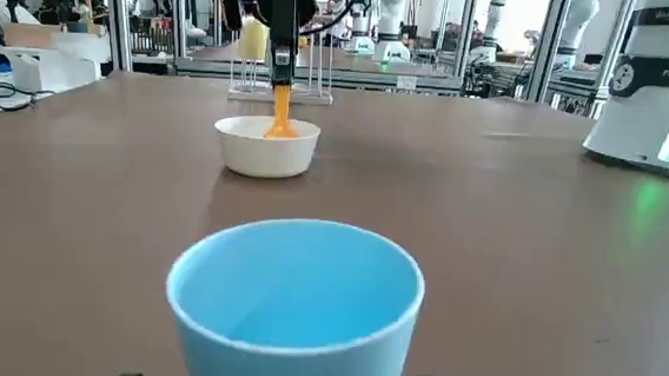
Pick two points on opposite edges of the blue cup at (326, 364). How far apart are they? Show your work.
Physical size ≈ 6.0 cm
Endpoints: (187, 364), (403, 364)
Size in pixels = 403 - 187 = 216 px
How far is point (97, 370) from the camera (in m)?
0.21
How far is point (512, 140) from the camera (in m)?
0.78
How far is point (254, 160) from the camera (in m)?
0.49
